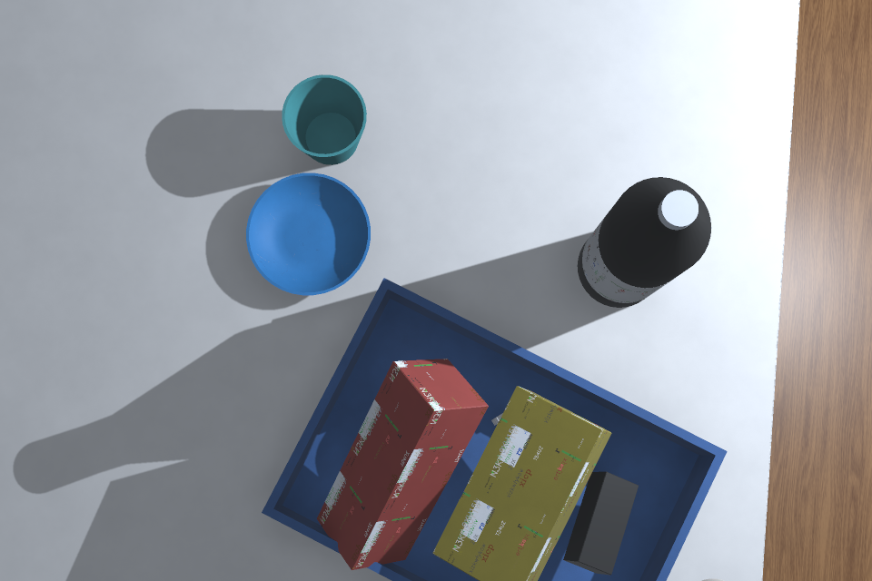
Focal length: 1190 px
So which is larger, the box at (401, 461) or else the block at (600, 523)? Tell me briefly.
Larger one: the box.
Would a 20 cm slot accommodate the box at (401, 461) widthwise?
Yes
how wide the bowl is? Tell me briefly.
Approximately 12.9 cm.
Would a ruler show the block at (600, 523) as wider than 8 cm?
No
